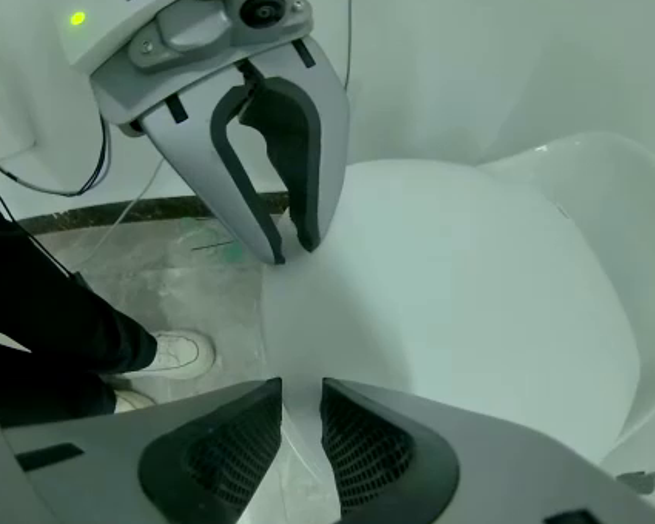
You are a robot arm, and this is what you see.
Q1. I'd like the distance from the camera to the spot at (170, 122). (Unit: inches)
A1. Roughly 3.1 in.

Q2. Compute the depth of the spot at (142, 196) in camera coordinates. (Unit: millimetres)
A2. The depth is 548 mm.

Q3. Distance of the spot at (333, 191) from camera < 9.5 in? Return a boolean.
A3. True

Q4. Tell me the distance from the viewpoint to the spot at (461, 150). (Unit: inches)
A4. 27.5 in.

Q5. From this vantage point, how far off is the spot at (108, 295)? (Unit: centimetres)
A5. Depth: 47.6 cm.

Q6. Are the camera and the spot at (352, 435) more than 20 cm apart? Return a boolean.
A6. False

